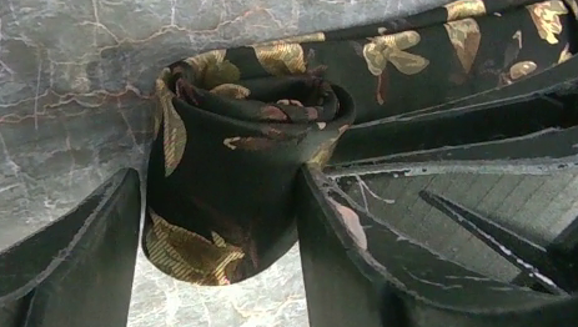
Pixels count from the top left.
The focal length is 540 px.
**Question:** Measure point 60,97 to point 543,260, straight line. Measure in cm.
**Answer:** 14.1 centimeters

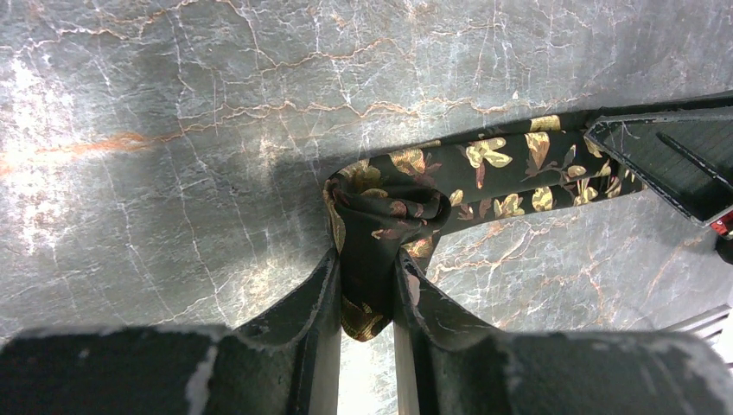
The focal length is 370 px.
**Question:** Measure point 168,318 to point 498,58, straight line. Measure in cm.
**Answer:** 19.2 centimeters

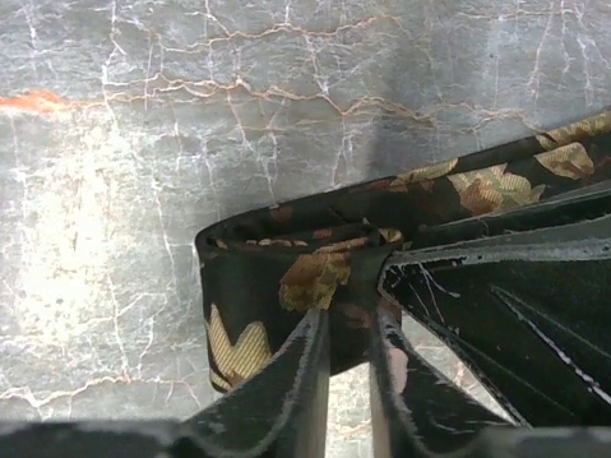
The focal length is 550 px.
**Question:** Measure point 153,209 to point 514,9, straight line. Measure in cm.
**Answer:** 13.5 centimeters

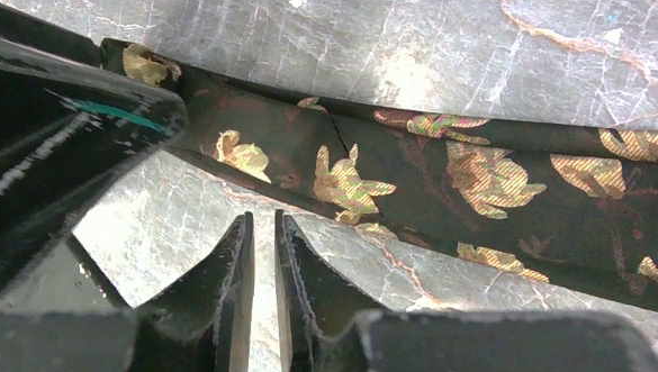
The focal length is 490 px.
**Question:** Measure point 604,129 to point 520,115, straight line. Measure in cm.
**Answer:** 2.4 centimeters

